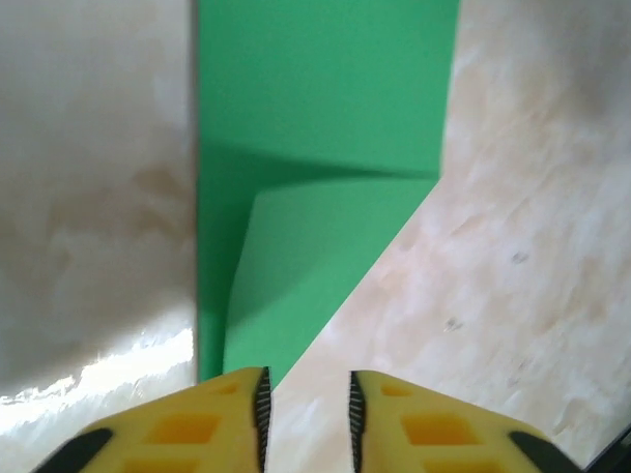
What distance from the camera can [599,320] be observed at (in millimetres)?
282

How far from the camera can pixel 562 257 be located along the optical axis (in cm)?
23.1

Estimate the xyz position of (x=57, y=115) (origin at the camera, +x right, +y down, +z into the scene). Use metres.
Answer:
(-0.057, -0.027, 0.088)

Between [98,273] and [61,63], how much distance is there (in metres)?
0.048

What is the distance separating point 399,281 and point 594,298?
187 mm

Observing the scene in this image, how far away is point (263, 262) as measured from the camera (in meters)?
0.124

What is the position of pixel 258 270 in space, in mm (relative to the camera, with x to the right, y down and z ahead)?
(-17, 10, 124)

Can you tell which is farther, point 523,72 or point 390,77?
point 523,72

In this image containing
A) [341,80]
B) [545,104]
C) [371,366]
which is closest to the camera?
[341,80]

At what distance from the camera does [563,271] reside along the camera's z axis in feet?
0.774

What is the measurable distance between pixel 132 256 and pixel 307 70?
0.071m

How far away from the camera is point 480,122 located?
0.548ft

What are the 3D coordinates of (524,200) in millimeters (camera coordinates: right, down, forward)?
(101, -17, 198)

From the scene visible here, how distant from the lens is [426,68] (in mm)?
145

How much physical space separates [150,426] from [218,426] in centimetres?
1.1

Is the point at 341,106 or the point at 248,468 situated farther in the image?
the point at 341,106

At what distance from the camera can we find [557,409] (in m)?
0.275

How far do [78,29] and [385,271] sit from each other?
0.389ft

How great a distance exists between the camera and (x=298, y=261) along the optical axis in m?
0.131

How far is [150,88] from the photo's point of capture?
9.7cm

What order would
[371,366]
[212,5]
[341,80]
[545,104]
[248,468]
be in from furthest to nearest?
[545,104], [371,366], [341,80], [212,5], [248,468]

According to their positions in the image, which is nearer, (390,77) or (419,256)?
(390,77)

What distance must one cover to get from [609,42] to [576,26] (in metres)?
0.035
